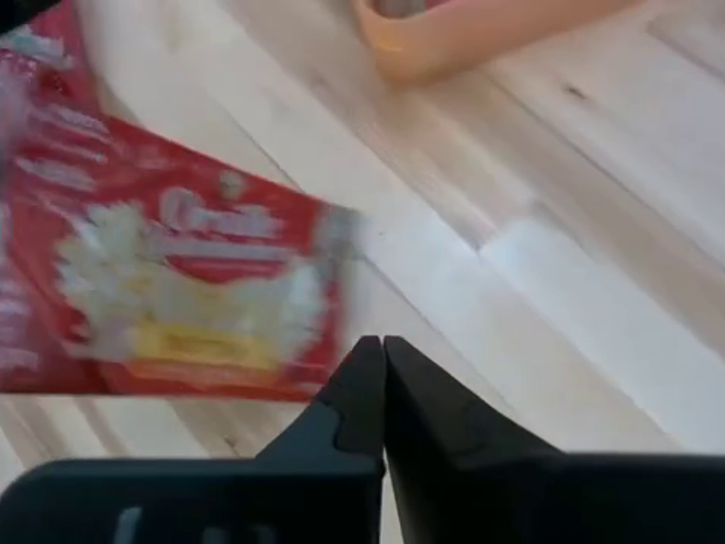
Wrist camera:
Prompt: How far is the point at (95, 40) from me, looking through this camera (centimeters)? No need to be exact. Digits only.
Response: 32

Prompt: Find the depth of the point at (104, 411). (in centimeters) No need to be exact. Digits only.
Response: 26

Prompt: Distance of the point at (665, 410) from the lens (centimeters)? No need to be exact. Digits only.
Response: 24

